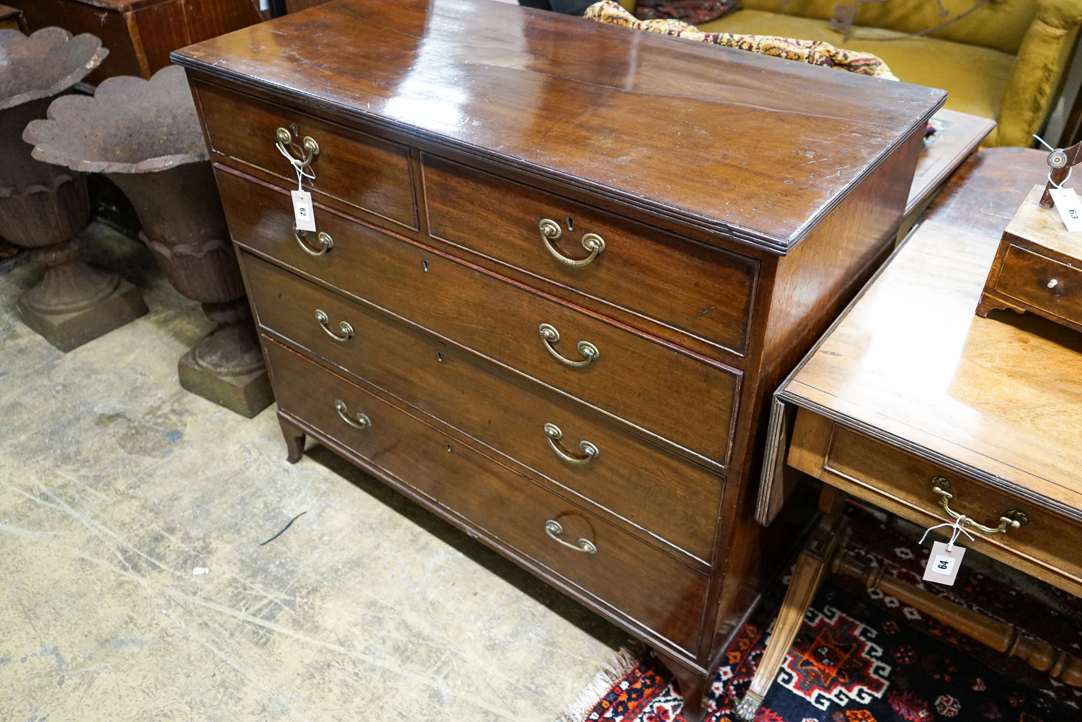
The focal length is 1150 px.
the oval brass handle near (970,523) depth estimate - 1.3 metres
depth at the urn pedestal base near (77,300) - 2.3 metres
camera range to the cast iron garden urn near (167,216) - 1.9 metres
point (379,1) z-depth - 1.8 metres
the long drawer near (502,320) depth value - 1.5 metres
